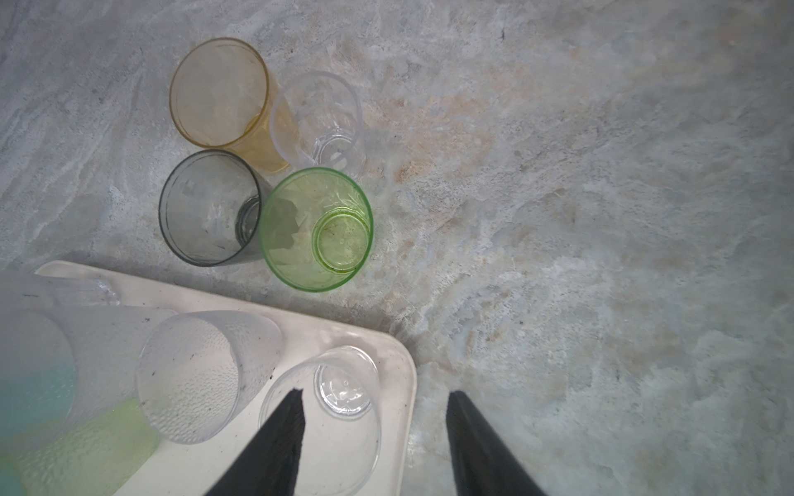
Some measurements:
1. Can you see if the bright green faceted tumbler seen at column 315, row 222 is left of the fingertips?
Yes.
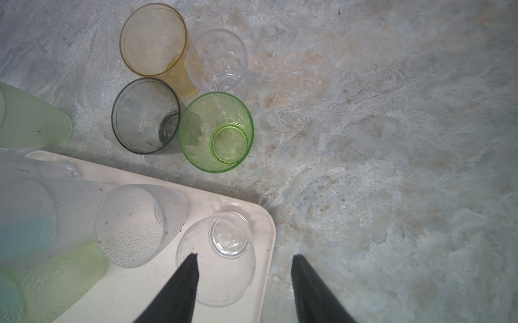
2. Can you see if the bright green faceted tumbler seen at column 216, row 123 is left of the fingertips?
Yes.
